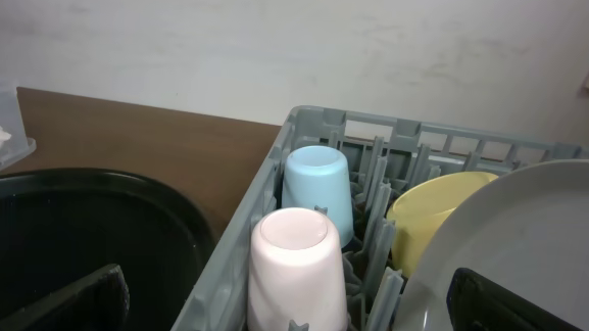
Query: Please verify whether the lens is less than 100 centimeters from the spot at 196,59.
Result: yes
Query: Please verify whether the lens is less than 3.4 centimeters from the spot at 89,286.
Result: no
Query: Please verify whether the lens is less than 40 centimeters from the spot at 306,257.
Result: yes
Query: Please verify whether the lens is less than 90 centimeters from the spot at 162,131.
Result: yes
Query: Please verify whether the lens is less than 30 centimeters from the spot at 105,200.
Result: no
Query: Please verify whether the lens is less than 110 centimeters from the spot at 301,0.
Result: yes
